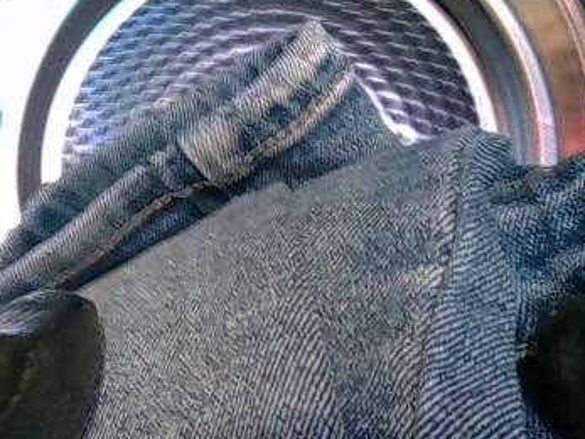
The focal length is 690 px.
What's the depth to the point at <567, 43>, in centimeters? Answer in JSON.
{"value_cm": 49.2}
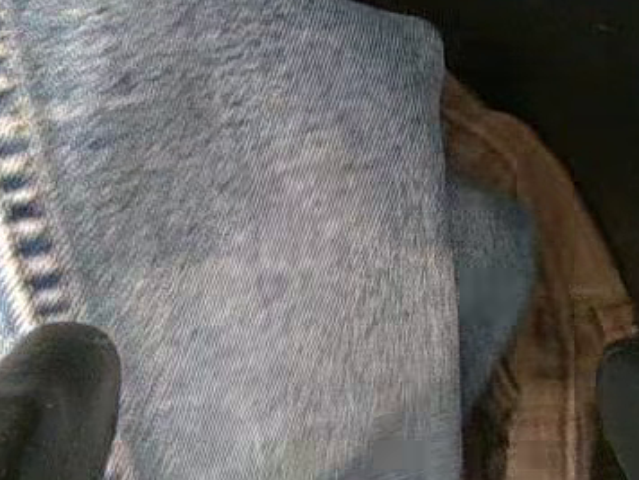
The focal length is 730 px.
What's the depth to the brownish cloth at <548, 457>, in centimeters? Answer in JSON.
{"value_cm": 18.7}
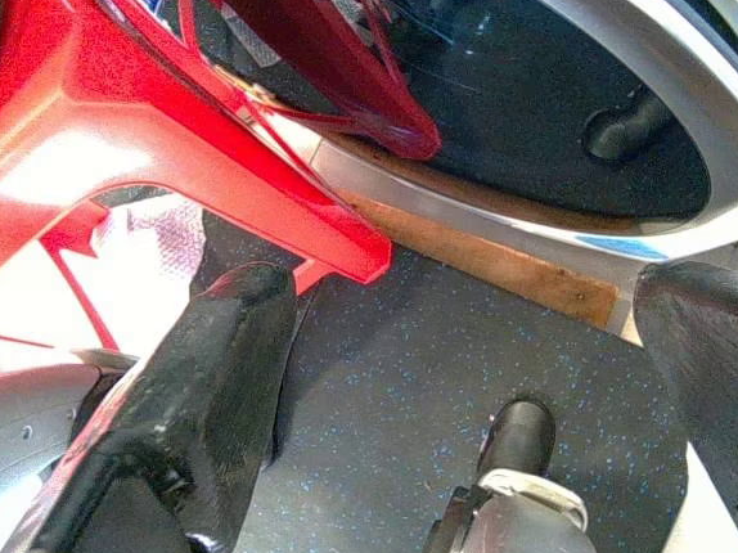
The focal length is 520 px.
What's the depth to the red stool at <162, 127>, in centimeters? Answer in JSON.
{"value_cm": 30.3}
